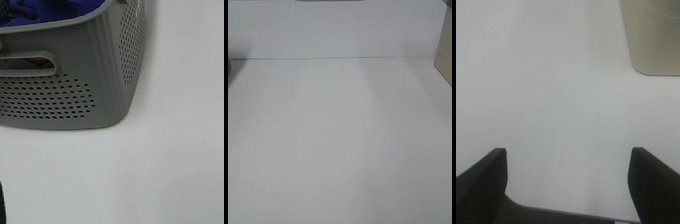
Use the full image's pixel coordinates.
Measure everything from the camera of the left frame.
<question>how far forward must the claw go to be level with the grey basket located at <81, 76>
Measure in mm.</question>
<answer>274 millimeters.</answer>
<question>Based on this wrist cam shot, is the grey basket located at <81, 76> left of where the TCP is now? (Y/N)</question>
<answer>Y.</answer>
